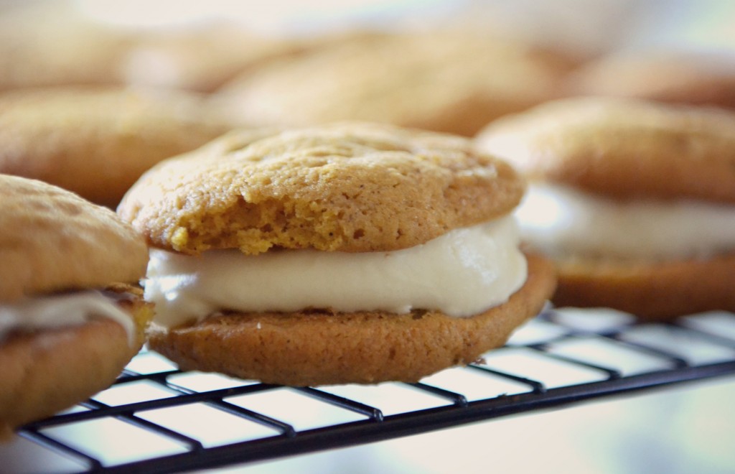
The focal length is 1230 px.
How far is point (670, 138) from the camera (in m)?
0.268
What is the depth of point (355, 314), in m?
0.209
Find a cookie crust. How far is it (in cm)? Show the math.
Pixel: (348, 341)
Edges: (151, 347), (542, 306)
Size in the image = √((542 − 151)² + (347 − 306)²) = 393 px
Real size ≈ 6.6 cm
Distance = focal length × real size ÷ size in the image = 1230 × 6.6 ÷ 393 = 20.7 cm
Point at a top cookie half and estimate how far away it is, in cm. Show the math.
Pixel: (320, 190)
Edges: (120, 205), (520, 179)
Size in the image = √((520 − 120)² + (205 − 179)²) = 401 px
Real size ≈ 6.8 cm
Distance = focal length × real size ÷ size in the image = 1230 × 6.8 ÷ 401 = 20.9 cm
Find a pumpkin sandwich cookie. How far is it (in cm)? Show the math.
Pixel: (335, 255)
Edges: (153, 252), (550, 263)
Size in the image = √((550 − 153)² + (263 − 252)²) = 397 px
Real size ≈ 6.8 cm
Distance = focal length × real size ÷ size in the image = 1230 × 6.8 ÷ 397 = 21.1 cm
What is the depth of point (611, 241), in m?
0.263
